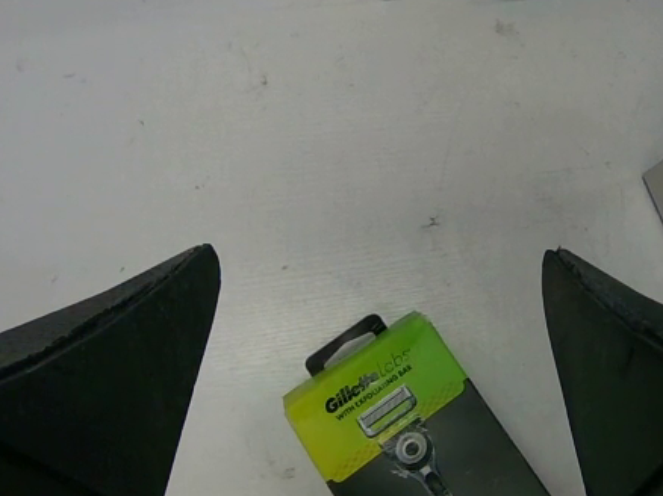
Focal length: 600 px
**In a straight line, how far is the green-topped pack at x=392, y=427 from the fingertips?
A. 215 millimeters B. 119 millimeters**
A

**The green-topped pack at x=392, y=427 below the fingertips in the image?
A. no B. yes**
B

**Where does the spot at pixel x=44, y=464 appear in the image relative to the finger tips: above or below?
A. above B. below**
B

